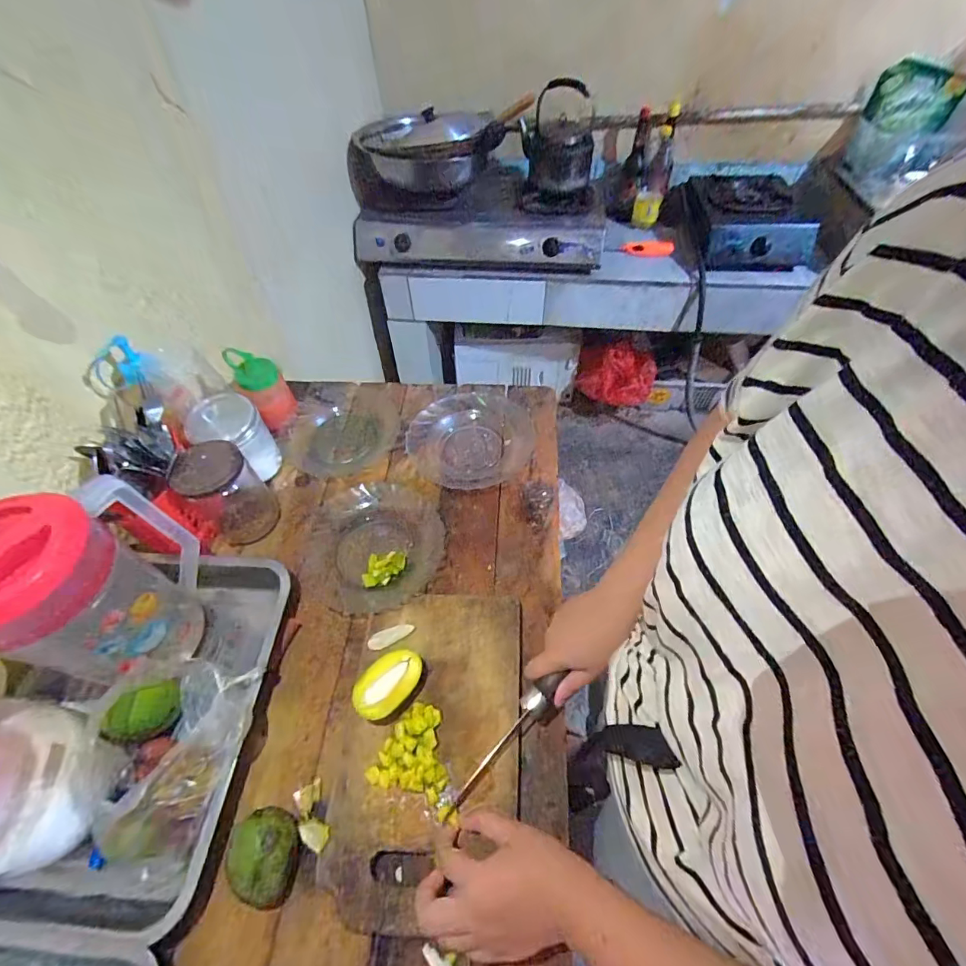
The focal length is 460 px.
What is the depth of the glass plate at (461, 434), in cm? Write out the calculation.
Endpoints: (404, 439), (533, 439)
Actual size ~ 19.8 cm
Size in pixels = 533 - 404 = 129 px
Distance = focal length * actual size / size in pixels = 460 * 19.8 / 129 = 70.6 cm
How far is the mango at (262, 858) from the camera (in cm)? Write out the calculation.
Endpoints: (263, 807), (263, 910)
Actual size ~ 9.2 cm
Size in pixels = 910 - 807 = 103 px
Distance = focal length * actual size / size in pixels = 460 * 9.2 / 103 = 41.1 cm
